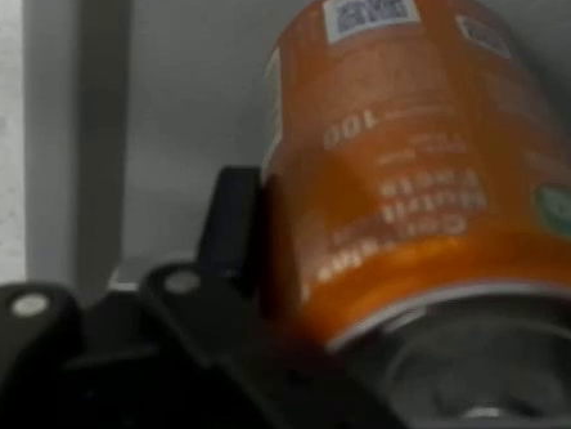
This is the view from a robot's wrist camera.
Find the real distance, not the image one, between the surface at (493, 285) and the can at (435, 137). (Unit: m) Roughly is fine. Number only.
0.03

Does the gap between the lens and the can at (435, 137) exceed 0.08 meters?
Yes.

Between the surface at (509, 129) and the surface at (467, 237), which is nearer the lens?
surface at (467, 237)

what is the distance from camera to the surface at (151, 77) minus the distance to the surface at (493, 285)
(Unit: m) Roughly is fine. Number only.
0.08

Give the depth of the surface at (196, 86) relative to the camera. (Unit: m) Roughly is fine. Number only.
0.21

